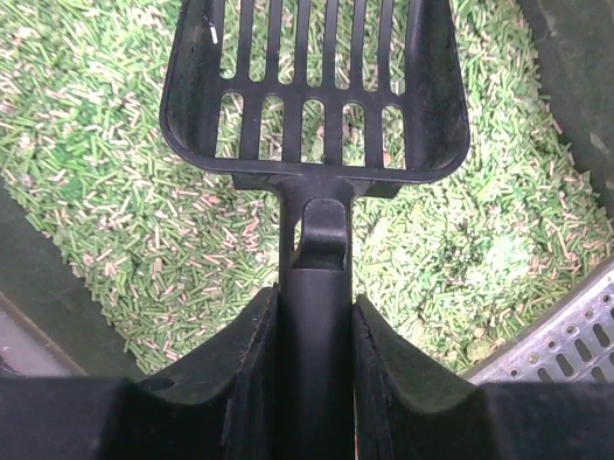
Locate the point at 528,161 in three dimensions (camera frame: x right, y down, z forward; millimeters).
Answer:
(111, -34, 226)

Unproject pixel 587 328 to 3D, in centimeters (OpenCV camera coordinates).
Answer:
(12.0, 4.2, 18.9)

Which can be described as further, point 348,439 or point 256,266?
point 256,266

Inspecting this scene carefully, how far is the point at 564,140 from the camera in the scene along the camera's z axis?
0.228 meters

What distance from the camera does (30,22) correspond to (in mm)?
190

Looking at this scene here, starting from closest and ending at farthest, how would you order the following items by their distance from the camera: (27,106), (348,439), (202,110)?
(348,439) < (202,110) < (27,106)

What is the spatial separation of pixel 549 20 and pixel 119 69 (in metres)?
0.183

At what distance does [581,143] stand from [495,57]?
0.201ft

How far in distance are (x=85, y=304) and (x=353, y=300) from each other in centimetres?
13.0

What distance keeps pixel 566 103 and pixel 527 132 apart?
0.070ft

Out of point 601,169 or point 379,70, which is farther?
point 601,169

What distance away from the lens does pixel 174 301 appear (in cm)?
20.8

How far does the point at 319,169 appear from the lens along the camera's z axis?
13.9 centimetres

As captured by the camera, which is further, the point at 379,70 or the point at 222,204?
the point at 222,204

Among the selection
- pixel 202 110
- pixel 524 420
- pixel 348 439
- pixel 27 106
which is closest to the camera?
pixel 524 420

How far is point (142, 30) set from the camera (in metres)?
0.195

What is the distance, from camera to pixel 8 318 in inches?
5.31

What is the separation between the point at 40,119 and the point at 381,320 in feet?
0.553

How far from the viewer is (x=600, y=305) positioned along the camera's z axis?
0.617ft

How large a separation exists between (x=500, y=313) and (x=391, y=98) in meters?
0.132

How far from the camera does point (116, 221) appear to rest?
19.3 centimetres

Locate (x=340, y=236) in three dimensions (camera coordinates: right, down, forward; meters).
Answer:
(0.009, 0.002, 0.118)

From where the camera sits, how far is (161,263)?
201 millimetres
